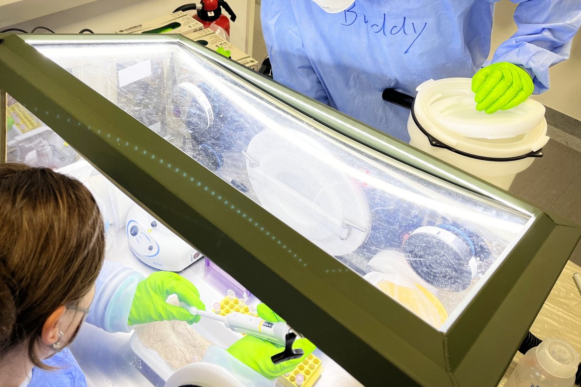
Is it more than 50 cm from the camera to the electronic pipette?
(A) No
(B) Yes
(B) Yes
Is it more than 50 cm from the camera to the green nitrile glove at 267,350?
(A) No
(B) Yes
(B) Yes
Is it more than 200 cm from the camera to the surface at 43,149?
(A) No
(B) Yes
(A) No
Is it more than 60 cm from the camera to the white plastic lid at 465,115?
(A) No
(B) Yes
(B) Yes
Is it more than 300 cm from the camera to the surface at 332,131?
(A) No
(B) Yes
(A) No
Is it more than 200 cm from the camera to the surface at 381,164?
(A) Yes
(B) No
(B) No
